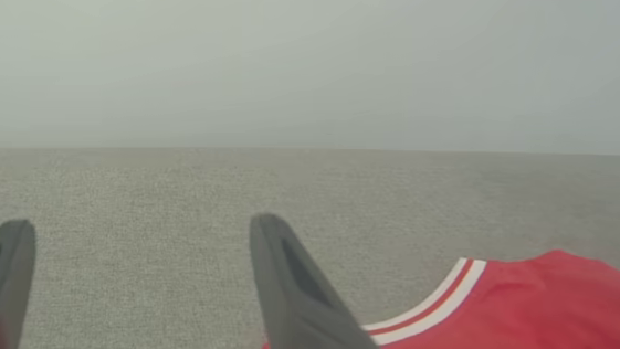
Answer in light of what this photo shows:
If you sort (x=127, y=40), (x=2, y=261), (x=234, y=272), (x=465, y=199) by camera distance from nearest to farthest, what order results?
(x=2, y=261) < (x=234, y=272) < (x=465, y=199) < (x=127, y=40)

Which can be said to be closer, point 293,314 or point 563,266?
point 293,314

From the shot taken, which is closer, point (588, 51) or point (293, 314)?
point (293, 314)

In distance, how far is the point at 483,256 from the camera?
0.398 meters

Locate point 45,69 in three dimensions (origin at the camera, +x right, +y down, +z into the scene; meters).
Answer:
(-0.296, -0.123, 0.566)

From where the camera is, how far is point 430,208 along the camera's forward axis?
446 millimetres

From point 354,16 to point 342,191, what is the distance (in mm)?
279

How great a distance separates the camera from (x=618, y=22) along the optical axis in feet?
2.464

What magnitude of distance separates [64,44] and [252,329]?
42.6 cm

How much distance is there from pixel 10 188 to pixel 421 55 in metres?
0.502

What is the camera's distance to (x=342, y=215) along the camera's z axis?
413 millimetres

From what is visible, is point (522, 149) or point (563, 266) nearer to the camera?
point (563, 266)

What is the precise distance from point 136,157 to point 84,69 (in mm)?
197

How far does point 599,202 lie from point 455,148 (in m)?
0.286

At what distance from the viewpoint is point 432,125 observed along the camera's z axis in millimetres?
754

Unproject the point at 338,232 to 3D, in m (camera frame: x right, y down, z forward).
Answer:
(0.018, 0.040, 0.390)

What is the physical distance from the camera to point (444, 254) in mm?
393

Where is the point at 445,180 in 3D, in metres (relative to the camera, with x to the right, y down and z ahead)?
(0.110, 0.006, 0.498)

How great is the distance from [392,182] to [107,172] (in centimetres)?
23.5

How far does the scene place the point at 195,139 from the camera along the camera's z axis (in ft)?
2.179

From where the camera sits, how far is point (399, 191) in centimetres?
46.3

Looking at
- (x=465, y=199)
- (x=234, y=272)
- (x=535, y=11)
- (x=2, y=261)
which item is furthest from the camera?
(x=535, y=11)

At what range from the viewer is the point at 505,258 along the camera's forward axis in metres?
0.400
